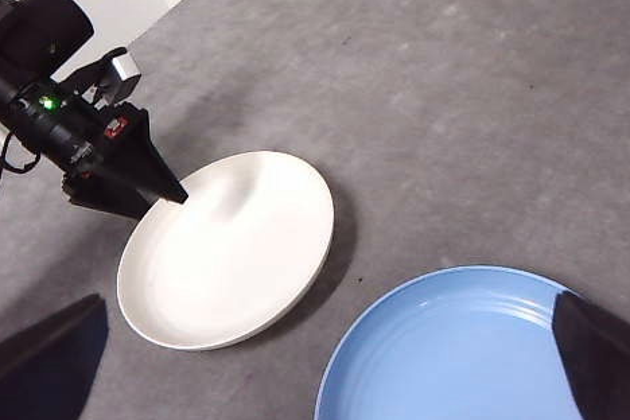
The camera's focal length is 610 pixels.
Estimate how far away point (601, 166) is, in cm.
46.7
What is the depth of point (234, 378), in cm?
45.1
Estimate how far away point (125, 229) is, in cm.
60.3
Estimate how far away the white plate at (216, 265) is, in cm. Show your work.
Physical span ≈ 19.4 cm
Opposite edges: (136, 330), (318, 174)
Span in the image = √((318 - 136)² + (330 - 174)²) = 240 px
Depth = focal length · physical span / span in the image = 610 · 19.4 / 240 = 49.3 cm
